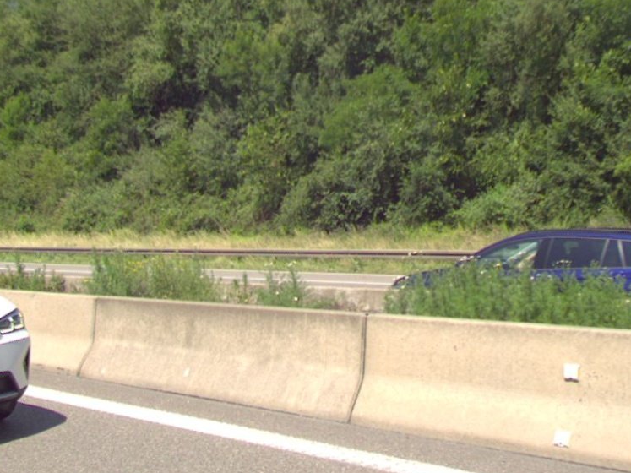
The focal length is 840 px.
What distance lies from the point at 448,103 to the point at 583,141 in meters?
6.45

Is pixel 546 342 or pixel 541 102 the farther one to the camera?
pixel 541 102

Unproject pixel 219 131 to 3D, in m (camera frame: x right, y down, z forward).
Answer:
(-6.42, -6.76, 55.54)

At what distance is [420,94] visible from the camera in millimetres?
40543

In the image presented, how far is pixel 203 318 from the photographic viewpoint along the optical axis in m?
7.74

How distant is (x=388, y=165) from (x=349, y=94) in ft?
14.9

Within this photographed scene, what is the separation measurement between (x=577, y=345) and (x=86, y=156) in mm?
54851

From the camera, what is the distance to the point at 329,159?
42312 millimetres

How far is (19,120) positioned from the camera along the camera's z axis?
223 feet

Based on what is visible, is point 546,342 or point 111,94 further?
point 111,94

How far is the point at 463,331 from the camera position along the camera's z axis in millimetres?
6087

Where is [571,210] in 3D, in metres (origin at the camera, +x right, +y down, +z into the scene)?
(9.95, -0.99, 33.39)

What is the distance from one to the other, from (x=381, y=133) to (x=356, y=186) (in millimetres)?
2663

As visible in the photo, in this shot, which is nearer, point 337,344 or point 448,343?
point 448,343

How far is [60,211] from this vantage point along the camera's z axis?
55.6m

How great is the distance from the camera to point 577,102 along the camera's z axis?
33141mm

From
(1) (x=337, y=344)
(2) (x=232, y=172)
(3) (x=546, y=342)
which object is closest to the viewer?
(3) (x=546, y=342)

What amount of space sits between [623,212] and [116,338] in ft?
89.8

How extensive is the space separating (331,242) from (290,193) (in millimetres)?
10379

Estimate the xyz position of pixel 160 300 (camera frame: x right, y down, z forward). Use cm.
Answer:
(-172, 68, 923)

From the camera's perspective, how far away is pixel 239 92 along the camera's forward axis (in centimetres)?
5509

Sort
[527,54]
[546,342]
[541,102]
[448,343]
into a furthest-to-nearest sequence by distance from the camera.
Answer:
[541,102]
[527,54]
[448,343]
[546,342]

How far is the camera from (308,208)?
41.9 meters
